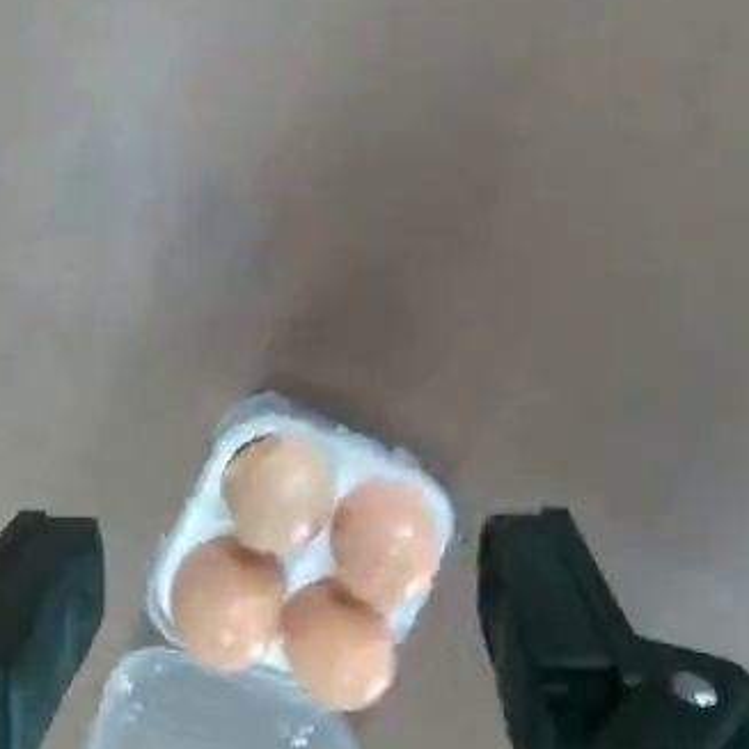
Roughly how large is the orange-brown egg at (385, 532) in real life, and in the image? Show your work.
Actual size ≈ 5.0 cm
Opposite edges: (385, 479), (385, 612)
Apparent size = 612 - 479 = 133 px
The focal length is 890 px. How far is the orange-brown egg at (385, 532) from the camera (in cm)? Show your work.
Distance = focal length * actual size / apparent size = 890 * 5.0 / 133 = 33.5 cm
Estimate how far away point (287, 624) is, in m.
0.34
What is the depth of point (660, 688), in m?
0.09
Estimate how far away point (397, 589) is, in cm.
33.2
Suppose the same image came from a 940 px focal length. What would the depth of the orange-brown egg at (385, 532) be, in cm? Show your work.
Distance = focal length * actual size / apparent size = 940 * 5.0 / 133 = 35.3 cm
